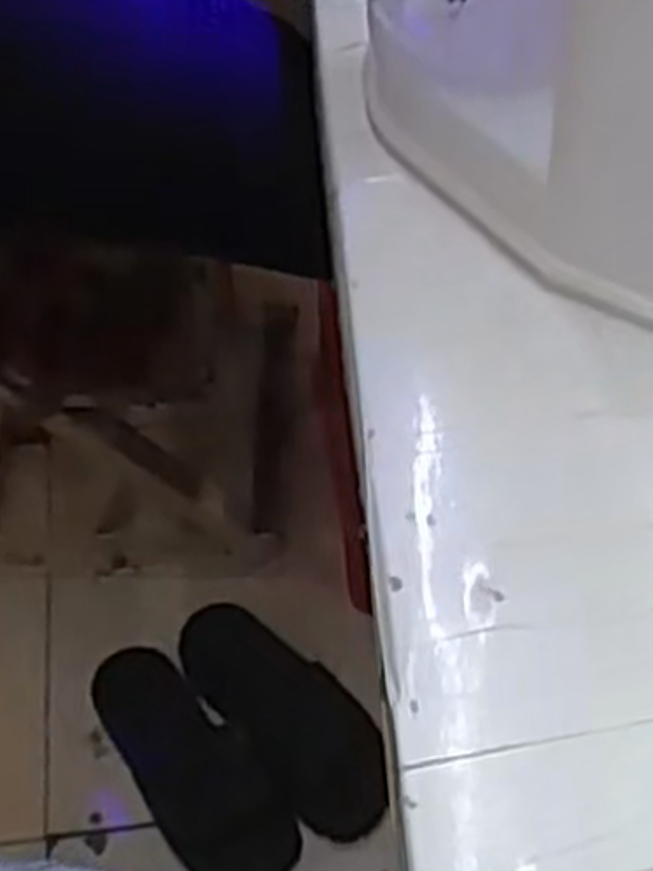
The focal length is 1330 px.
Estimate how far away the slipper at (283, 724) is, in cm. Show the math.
Edge pixels: (205, 606), (379, 826)
Actual size across the view ≈ 25.1 cm
Size in the image = √((379 - 205)² + (826 - 606)²) = 280 px
Distance from the camera = focal length × actual size / size in the image = 1330 × 25.1 / 280 = 119.2 cm
